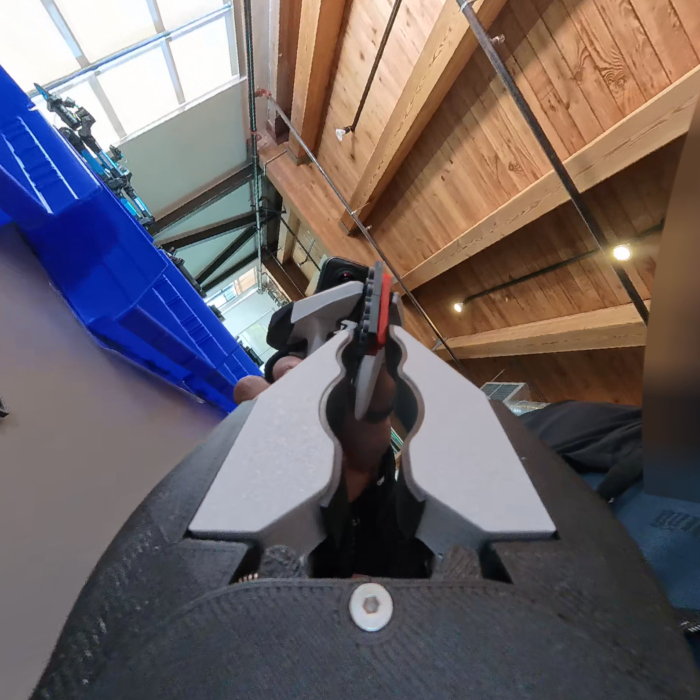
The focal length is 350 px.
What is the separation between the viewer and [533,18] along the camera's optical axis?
2191mm

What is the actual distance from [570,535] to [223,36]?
492.8cm

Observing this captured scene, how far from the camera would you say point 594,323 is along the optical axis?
9.384 ft

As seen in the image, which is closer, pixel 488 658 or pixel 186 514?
pixel 488 658

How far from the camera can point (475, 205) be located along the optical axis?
3444 millimetres

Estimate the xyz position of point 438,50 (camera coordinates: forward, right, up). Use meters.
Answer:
(2.498, 0.614, 2.032)

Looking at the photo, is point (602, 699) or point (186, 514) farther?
point (186, 514)

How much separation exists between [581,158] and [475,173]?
3.898 feet

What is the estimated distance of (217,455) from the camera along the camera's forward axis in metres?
0.080

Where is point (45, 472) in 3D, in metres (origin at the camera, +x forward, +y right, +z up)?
(0.177, -0.146, -0.060)

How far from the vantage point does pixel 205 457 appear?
0.080 metres

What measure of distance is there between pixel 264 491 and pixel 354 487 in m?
0.189

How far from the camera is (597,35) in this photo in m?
1.987

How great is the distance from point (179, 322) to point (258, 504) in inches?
23.07

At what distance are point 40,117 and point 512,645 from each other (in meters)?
0.679

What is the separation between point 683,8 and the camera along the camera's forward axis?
167.0 centimetres

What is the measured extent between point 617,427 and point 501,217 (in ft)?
9.914

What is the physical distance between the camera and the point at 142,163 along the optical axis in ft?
14.231

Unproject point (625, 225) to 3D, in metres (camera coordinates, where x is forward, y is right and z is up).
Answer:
(2.428, 1.940, 0.865)

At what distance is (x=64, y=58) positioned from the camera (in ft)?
9.698
